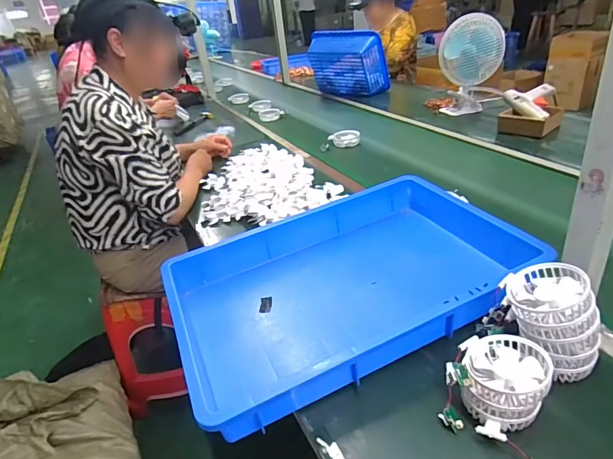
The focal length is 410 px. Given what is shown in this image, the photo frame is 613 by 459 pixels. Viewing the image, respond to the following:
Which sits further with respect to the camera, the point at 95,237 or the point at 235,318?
the point at 95,237

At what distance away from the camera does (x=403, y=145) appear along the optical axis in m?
1.207

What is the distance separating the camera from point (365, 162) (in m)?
1.197

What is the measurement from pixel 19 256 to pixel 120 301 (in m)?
1.406

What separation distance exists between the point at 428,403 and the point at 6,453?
3.297ft

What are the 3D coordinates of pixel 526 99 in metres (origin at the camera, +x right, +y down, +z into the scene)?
(0.629, -0.373, 1.159)

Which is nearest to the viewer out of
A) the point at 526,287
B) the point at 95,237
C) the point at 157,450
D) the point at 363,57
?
the point at 526,287

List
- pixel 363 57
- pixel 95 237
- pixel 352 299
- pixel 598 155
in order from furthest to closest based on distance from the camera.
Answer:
1. pixel 363 57
2. pixel 95 237
3. pixel 352 299
4. pixel 598 155

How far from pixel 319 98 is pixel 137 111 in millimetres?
945

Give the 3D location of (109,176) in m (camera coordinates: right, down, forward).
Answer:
(-0.471, -0.128, 0.969)

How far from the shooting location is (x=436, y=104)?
1436 millimetres

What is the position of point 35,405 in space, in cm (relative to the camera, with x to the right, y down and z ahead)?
(-69.7, 45.4, 104.1)

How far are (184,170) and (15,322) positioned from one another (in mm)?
1278

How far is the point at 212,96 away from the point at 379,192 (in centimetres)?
136.6

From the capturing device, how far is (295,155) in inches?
45.84

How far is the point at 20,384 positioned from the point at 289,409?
0.867 m

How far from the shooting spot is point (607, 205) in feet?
1.562

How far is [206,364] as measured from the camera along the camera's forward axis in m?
0.617

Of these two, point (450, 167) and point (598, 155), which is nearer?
point (598, 155)

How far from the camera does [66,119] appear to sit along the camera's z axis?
0.920 metres

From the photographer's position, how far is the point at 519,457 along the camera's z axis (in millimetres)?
452

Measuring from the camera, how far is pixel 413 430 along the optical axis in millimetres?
489

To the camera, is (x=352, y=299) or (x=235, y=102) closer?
(x=352, y=299)
